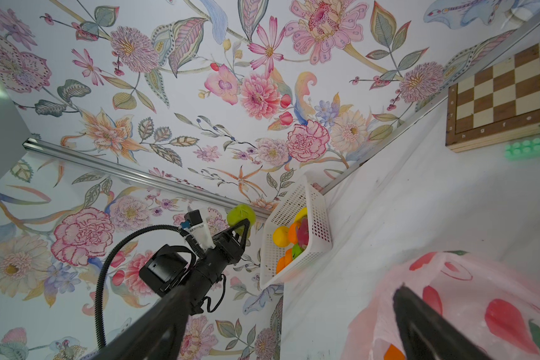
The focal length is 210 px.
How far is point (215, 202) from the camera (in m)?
0.90
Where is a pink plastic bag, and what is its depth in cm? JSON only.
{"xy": [531, 330], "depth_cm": 25.2}
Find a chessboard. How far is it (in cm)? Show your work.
Position in the image: (533, 95)
Opposite edges: (515, 54), (534, 133)
Size in the image = sqrt((534 - 515)^2 + (133 - 54)^2) = 81 px
Actual size ≈ 12.3 cm
Depth = focal length * actual size / size in the image = 210 * 12.3 / 81 = 31.9 cm
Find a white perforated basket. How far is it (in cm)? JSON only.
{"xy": [272, 252], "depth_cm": 84.4}
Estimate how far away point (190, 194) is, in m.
0.86
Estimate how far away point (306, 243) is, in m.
0.60
